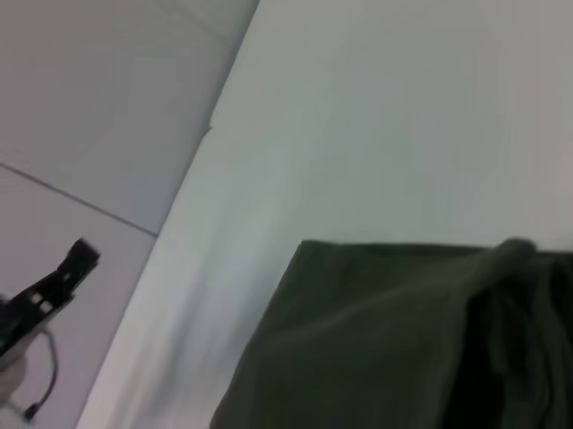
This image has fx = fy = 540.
Q: Now determine: pixel [60, 203] or pixel [310, 102], which is farther from the camera? Tell me briefly.
A: Pixel [60, 203], it's more distant.
Q: For this image, determine the depth of pixel [147, 316]. Tell me briefly.
A: 776 mm.
Q: Is pixel [39, 164] more remote from the camera than pixel [219, 333]? Write 1 for yes and 0 for no.
A: 1
Q: How do pixel [526, 224] and pixel [96, 24] compare, which is closer to the camera? Tell me briefly.
A: Pixel [526, 224] is nearer.
